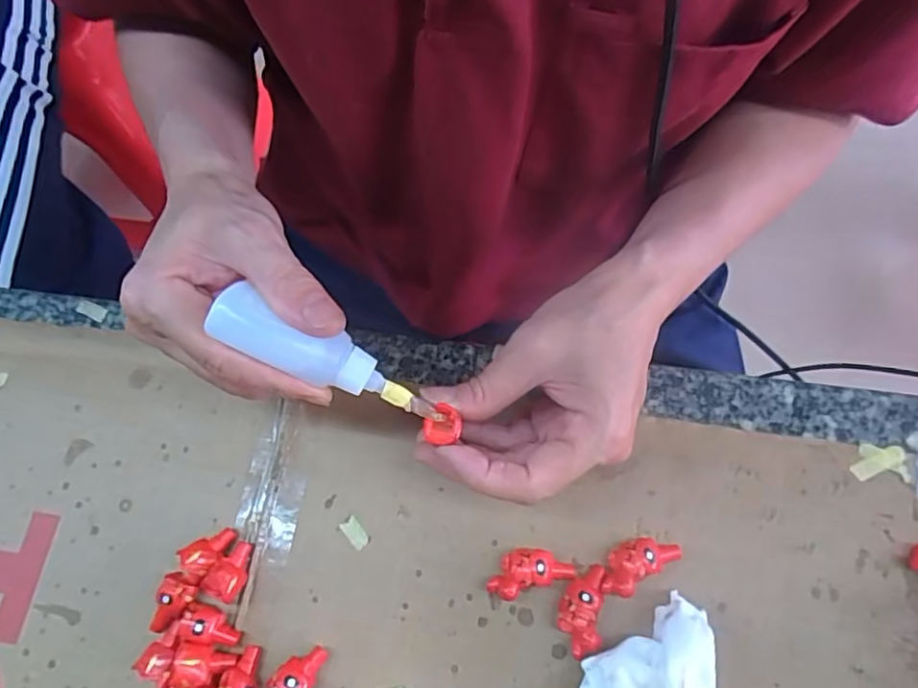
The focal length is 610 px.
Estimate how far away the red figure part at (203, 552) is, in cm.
28.3
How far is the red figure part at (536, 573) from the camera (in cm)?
27.6
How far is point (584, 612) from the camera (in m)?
0.26
